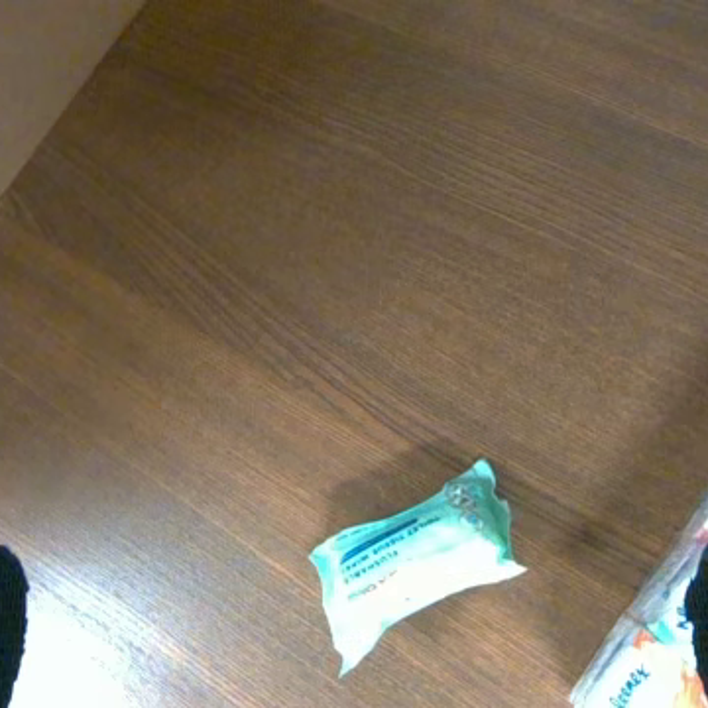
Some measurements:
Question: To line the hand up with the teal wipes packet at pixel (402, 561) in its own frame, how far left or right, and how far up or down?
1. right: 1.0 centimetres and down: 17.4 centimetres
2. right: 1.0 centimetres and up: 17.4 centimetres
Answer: 1

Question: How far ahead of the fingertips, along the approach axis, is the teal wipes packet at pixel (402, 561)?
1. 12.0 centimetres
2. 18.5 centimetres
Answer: 2

